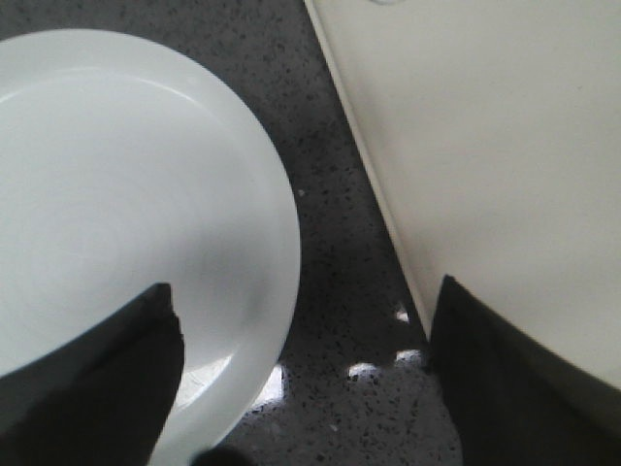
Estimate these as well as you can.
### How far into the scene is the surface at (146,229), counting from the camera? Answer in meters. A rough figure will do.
0.20 m or so.

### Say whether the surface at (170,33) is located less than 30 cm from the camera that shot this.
Yep.

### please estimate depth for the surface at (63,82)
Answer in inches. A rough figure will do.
Somewhere near 8 in.

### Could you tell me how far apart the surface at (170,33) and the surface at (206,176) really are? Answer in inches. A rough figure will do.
Around 3 in.

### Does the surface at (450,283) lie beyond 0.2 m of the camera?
Nope.

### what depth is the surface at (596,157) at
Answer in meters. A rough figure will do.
It's about 0.20 m away.

